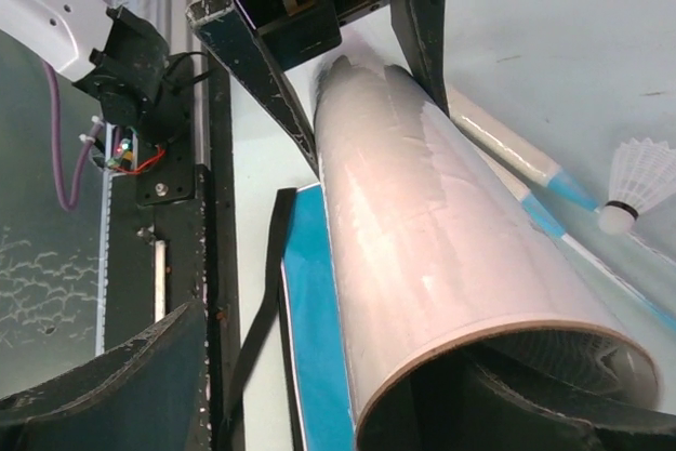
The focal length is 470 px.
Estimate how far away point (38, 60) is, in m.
0.646
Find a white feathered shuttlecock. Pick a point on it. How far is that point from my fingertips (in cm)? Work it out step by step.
Where the fingertips would meet: pixel (302, 312), depth ≈ 14.9 cm
White feathered shuttlecock: pixel (652, 172), depth ≈ 38.2 cm
Forward = object depth - fingertip depth = 38.2 - 14.9 = 23.3 cm
Right of the fingertips ≈ 28.7 cm
Down from the fingertips ≈ -8.9 cm
Distance = √(forward² + right² + down²) = √(23.3² + 28.7² + (-8.9)²) = 38.0 cm
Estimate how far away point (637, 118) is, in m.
0.449
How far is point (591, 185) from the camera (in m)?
0.440
